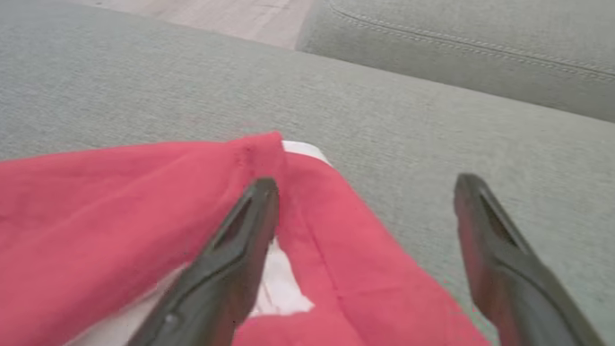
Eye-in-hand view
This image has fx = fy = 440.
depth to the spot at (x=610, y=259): 181 mm
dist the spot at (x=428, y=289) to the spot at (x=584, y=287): 80 mm
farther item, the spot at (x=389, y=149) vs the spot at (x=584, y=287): the spot at (x=389, y=149)
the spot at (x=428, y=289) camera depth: 143 mm
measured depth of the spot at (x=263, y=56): 314 mm
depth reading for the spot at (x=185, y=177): 157 mm
